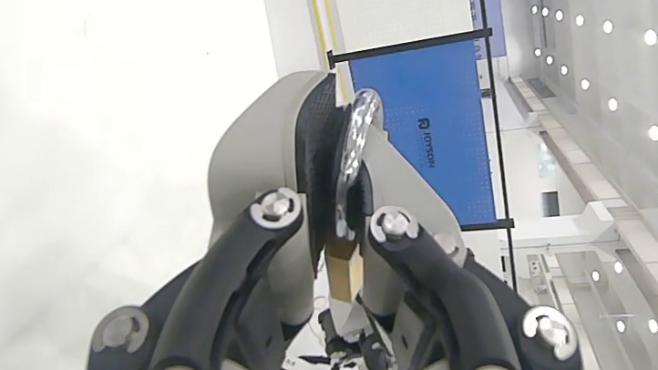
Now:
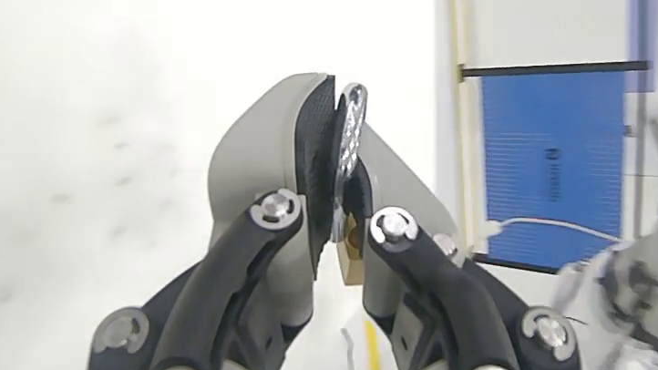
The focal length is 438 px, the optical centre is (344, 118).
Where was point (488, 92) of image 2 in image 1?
[356, 74]
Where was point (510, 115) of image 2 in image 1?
[382, 94]
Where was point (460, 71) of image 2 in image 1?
[329, 57]
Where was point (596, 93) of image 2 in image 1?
[453, 62]
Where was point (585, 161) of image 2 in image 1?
[453, 126]
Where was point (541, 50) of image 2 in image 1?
[400, 29]
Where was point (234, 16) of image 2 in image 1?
out of view
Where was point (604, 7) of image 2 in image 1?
out of view
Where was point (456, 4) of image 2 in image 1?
out of view
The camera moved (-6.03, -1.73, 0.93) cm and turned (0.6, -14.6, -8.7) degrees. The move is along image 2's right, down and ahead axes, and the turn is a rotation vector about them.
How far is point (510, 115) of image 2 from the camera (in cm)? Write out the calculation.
Match in image 1: (382, 94)
Lens distortion: small
Corrected for the turn = (382, 94) rotated by (-0.6, 14.6, 8.7) degrees = (502, 113)
Disparity in x = 502 − 510 = -8 px, too small to triangulate
Depth by eye ≈ 294.2 cm
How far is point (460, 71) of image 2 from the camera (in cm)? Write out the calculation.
Match in image 1: (329, 57)
Lens distortion: small
Corrected for the turn = (329, 57) rotated by (-0.6, 14.6, 8.7) degrees = (451, 67)
Disparity in x = 451 − 460 = -9 px, too small to triangulate
Depth by eye ≈ 304.7 cm
